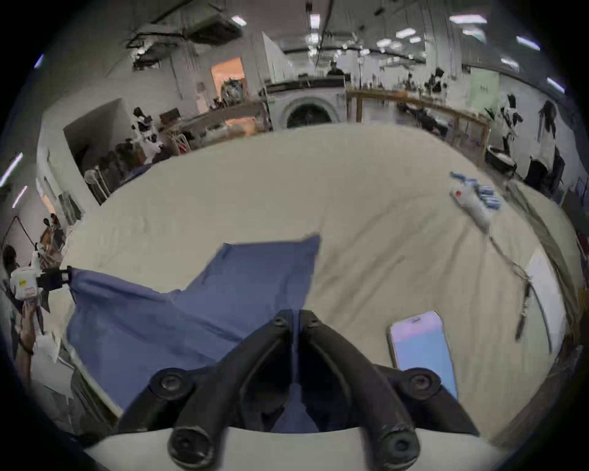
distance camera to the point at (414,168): 0.390 m.
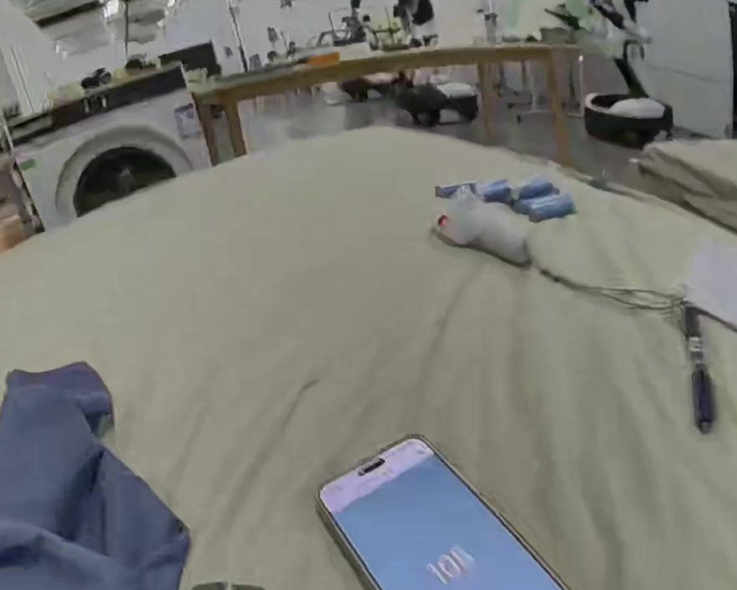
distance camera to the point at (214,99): 1.434 m.
